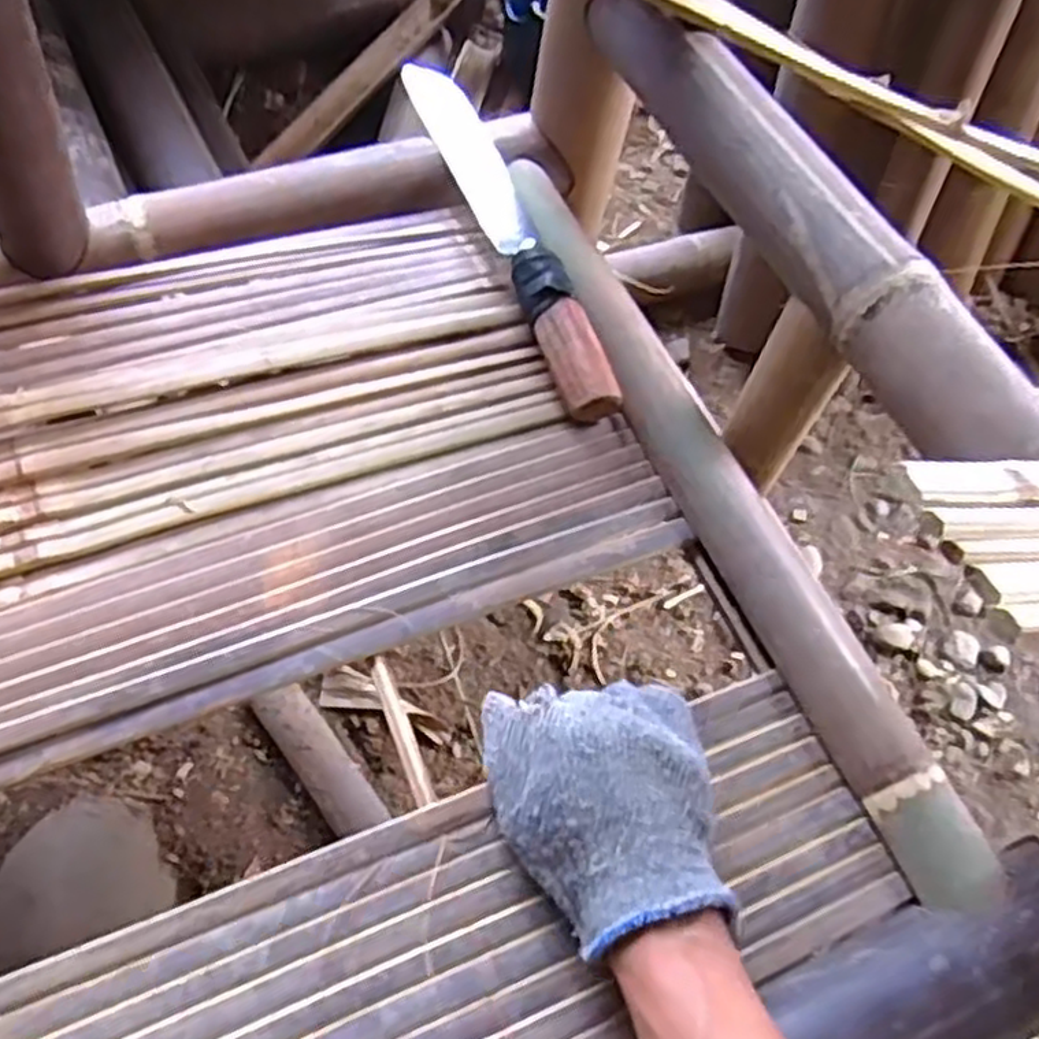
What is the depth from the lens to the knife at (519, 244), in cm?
67.3
